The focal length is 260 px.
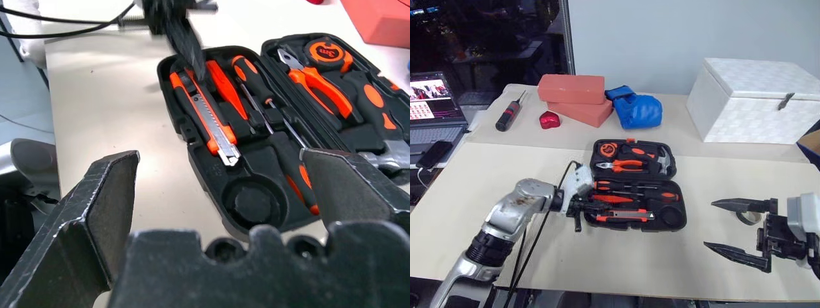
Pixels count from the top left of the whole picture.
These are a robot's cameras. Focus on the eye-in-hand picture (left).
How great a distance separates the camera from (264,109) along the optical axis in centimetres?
30.5

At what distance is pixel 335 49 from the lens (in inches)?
14.45

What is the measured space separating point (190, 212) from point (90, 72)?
231 mm

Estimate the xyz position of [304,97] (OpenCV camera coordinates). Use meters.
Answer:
(0.116, -0.066, 0.306)

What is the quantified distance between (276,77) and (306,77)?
0.04 meters

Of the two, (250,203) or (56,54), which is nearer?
(250,203)

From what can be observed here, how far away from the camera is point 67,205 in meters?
0.06

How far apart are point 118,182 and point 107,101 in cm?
26.0

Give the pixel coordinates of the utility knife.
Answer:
(204, 122)

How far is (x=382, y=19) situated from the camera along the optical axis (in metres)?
0.41

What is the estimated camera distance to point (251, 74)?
33.5 centimetres

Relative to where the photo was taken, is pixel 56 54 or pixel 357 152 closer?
pixel 357 152

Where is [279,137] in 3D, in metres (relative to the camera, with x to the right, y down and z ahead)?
(0.079, -0.018, 0.277)

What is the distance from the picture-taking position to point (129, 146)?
10.78 inches

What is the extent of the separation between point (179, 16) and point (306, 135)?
0.19 m

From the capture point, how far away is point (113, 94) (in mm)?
316

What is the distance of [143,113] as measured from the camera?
304 mm

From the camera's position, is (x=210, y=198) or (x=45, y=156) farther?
(x=45, y=156)
